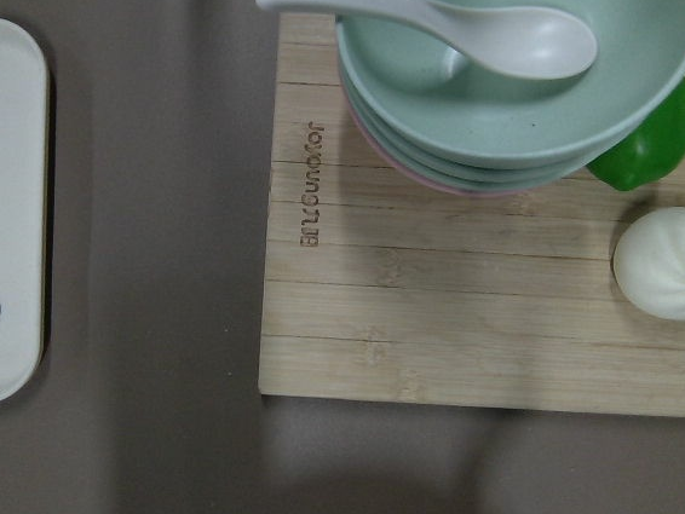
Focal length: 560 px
How much distance separates the camera from pixel (56, 433)? Give it in centimetres.
Answer:
32.8 cm
Give an estimate of the distance between pixel (153, 261) and the wooden board at (475, 305). Give it in centimetres.
Answer:
18.8 cm
How far off is the wooden board at (475, 305) from whoever took this picture? Give it in centimetres.
Answer:
31.6 cm
How far does pixel (225, 244) lie from the point of view of this shot? Give it in centimetres.
Answer:
32.9 cm
